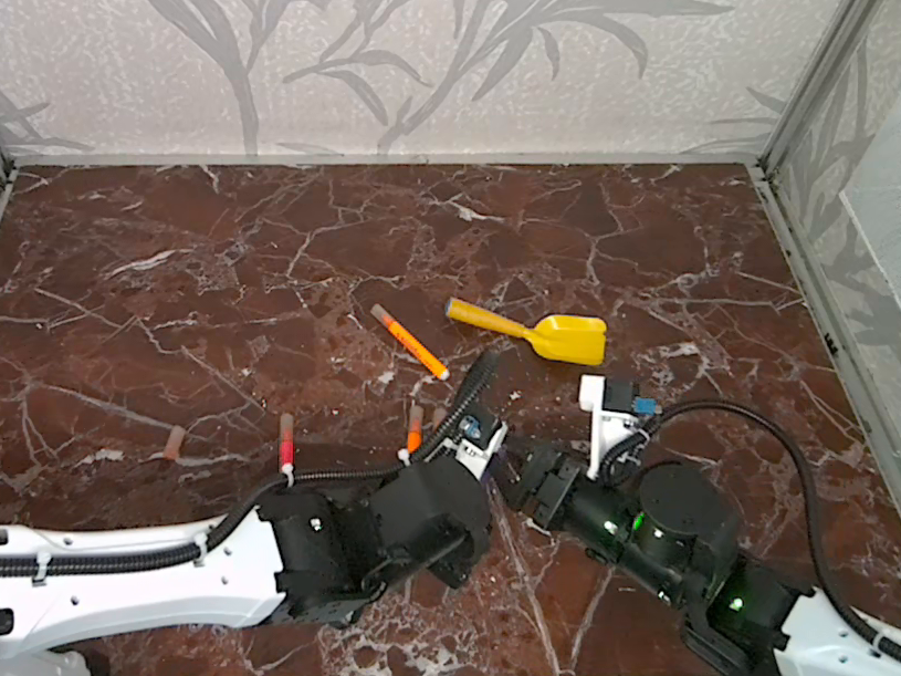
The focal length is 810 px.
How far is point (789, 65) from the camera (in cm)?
115.8
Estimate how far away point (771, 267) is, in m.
1.122
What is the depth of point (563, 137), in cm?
126.2
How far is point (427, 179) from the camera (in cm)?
122.2
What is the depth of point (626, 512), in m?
0.682
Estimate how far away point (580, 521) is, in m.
0.697
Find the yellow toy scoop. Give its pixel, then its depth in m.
(565, 338), 1.035 m
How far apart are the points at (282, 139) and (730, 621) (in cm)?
87.1
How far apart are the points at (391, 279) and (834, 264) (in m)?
0.633
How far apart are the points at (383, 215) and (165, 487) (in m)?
0.478
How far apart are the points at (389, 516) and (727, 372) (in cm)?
62.2
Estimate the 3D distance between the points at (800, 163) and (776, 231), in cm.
13.4
